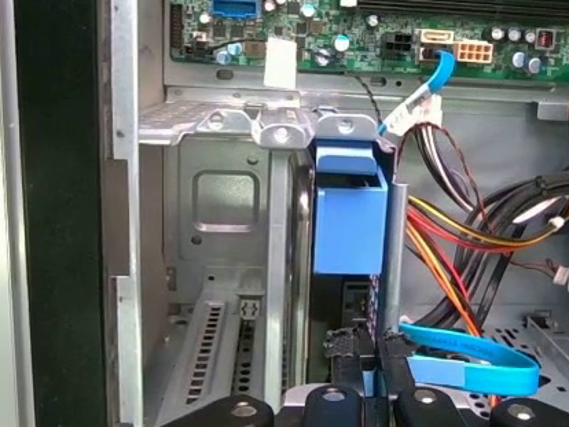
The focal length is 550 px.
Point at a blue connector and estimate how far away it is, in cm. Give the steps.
Position in the image: (227, 8)
Endpoints: (210, 8), (257, 8)
Span in the image = 257 − 210 = 47 px
True span ≈ 2.4 cm
Distance = focal length × true span / span in the image = 550 × 2.4 / 47 = 28.1 cm
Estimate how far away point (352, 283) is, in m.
0.170
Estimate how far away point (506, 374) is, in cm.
16.6
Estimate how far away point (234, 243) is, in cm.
32.2
